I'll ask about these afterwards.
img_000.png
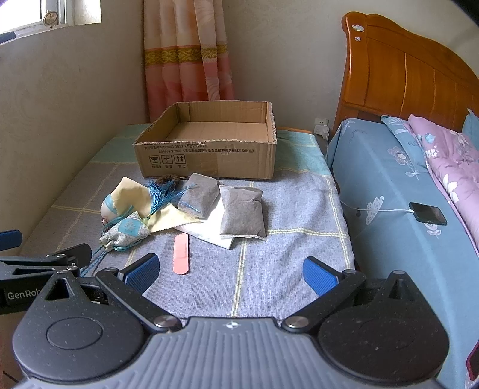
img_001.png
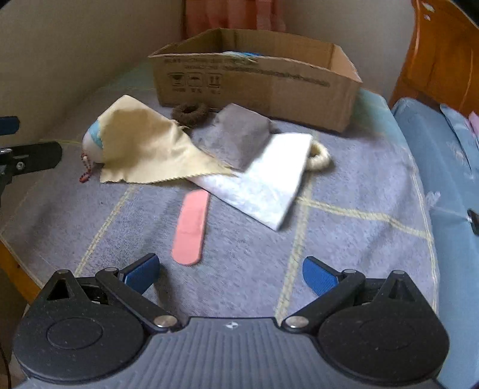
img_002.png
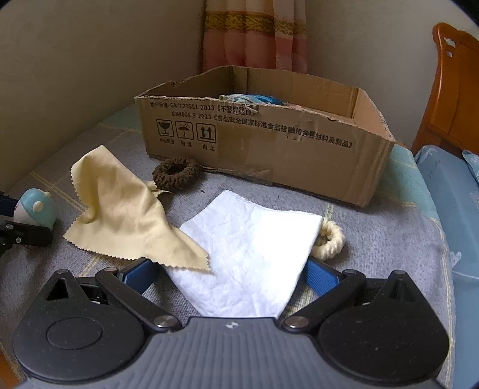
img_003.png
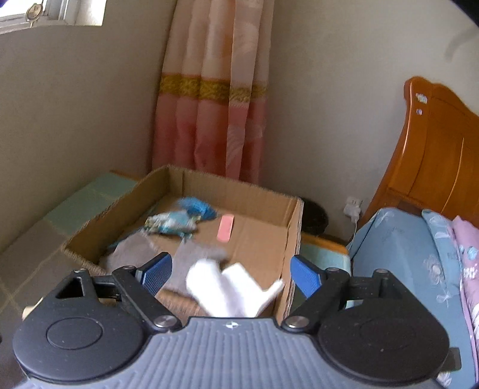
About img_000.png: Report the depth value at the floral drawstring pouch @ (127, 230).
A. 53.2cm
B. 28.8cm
B.
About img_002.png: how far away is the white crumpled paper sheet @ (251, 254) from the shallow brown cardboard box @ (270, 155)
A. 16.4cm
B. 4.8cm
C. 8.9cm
C.
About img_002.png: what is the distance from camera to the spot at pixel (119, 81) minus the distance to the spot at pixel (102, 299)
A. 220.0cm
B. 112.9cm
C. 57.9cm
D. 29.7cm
D.
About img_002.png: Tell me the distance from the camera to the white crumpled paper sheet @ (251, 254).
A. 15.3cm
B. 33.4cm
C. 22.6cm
A.
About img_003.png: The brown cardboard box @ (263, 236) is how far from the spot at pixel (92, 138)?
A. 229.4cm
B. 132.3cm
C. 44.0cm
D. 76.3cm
C.
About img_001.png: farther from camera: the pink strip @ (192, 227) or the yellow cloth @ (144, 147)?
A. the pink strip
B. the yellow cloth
B.
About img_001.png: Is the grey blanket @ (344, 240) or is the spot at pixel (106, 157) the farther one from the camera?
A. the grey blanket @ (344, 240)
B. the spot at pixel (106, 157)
B.
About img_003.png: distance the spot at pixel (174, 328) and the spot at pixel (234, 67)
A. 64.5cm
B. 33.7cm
A.
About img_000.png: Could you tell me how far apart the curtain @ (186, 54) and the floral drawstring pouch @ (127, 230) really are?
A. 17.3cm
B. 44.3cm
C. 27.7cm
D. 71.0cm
D.
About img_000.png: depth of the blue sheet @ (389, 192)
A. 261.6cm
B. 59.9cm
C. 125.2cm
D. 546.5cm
B.
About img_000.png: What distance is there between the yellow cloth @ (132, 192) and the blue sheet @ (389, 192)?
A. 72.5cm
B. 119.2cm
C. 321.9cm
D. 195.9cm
A.
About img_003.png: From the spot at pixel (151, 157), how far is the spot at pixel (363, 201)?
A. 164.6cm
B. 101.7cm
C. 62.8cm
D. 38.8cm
B.
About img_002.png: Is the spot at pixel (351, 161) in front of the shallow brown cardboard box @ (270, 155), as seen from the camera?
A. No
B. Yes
B.
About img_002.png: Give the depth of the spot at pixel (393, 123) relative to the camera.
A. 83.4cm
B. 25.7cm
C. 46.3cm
A.
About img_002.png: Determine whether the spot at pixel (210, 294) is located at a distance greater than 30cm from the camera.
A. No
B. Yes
A.
